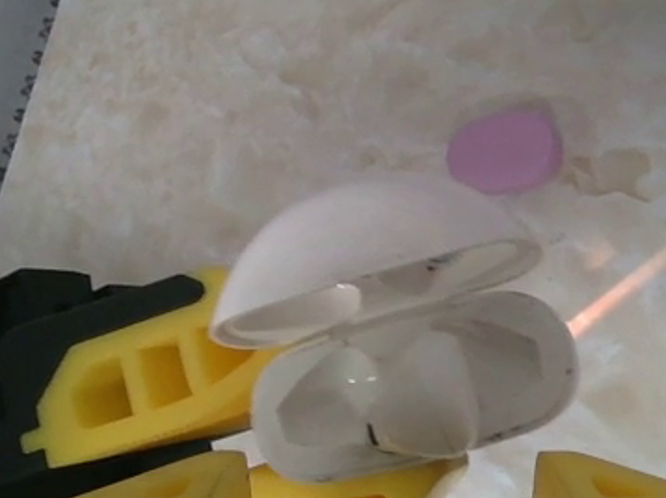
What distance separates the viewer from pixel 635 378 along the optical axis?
1.134 feet

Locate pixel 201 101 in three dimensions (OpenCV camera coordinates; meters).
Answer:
(-0.095, -0.109, 0.539)

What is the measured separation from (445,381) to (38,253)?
57.3 cm

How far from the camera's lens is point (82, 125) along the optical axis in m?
0.612

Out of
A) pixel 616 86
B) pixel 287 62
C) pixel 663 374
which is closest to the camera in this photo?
pixel 663 374

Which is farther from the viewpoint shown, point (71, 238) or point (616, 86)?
point (71, 238)

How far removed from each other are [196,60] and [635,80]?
1.058ft

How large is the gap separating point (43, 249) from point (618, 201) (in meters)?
0.455

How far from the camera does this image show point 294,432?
0.108m

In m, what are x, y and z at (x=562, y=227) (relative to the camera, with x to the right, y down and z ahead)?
(0.121, -0.011, 0.376)

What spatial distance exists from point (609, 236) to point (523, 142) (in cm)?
6.5

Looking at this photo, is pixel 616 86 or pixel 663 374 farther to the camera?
pixel 616 86

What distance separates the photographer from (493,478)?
37.7 centimetres

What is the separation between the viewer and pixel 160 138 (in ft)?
1.827

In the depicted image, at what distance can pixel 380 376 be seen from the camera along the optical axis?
10.4 centimetres

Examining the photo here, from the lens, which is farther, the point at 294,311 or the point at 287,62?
the point at 287,62

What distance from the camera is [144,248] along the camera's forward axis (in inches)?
21.56

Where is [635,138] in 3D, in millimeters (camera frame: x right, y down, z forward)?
(155, -57, 361)

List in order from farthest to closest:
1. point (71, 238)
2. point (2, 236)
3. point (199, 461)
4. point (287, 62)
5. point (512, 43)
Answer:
point (2, 236) → point (71, 238) → point (287, 62) → point (512, 43) → point (199, 461)

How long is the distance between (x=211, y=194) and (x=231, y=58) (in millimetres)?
101

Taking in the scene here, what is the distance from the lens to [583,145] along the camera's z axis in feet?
1.234

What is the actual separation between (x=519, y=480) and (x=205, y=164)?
0.300 metres

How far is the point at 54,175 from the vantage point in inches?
24.46
